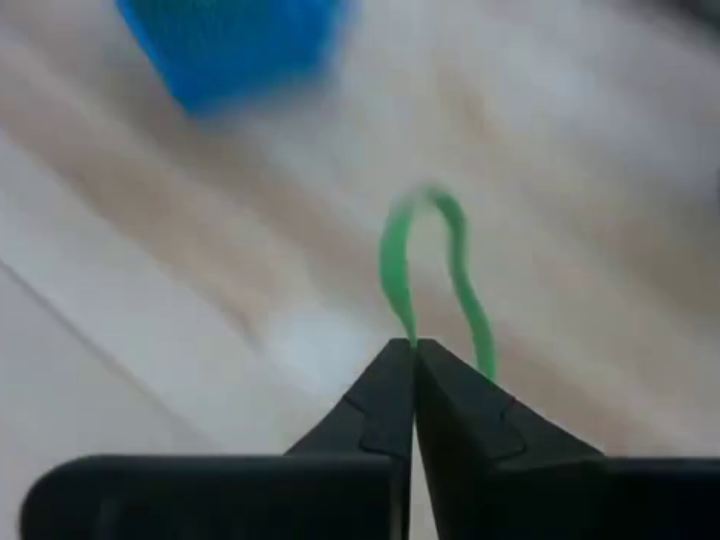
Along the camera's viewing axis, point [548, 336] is 22.8 cm out.
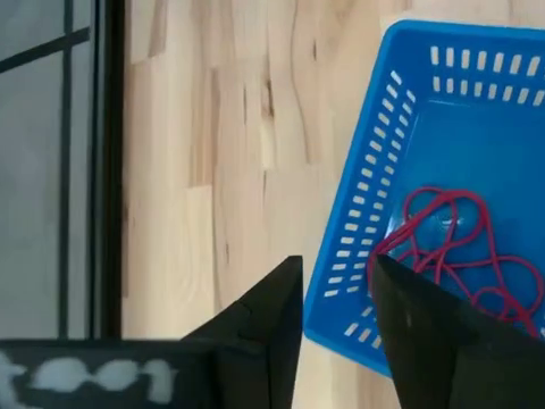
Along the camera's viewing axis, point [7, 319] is 192.2 cm out.
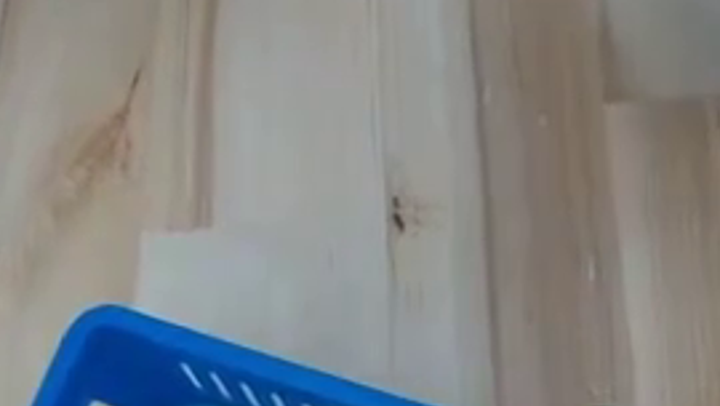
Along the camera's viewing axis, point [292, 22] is 27.0 cm out.
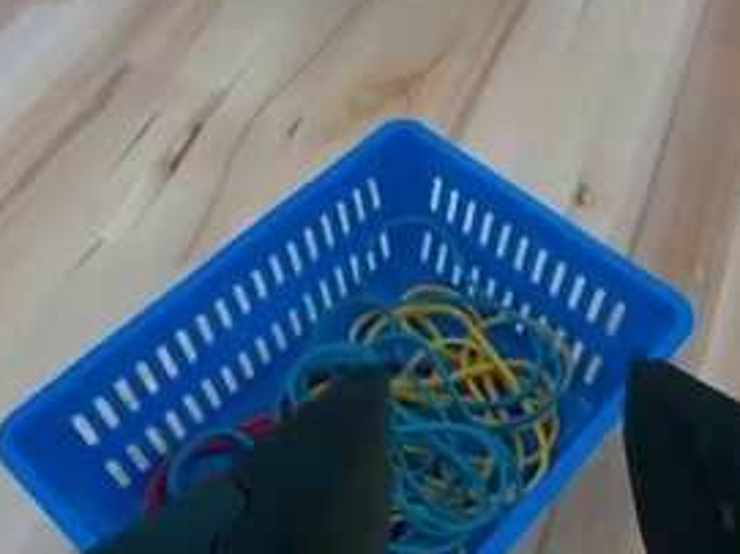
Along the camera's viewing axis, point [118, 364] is 24.3 cm out.
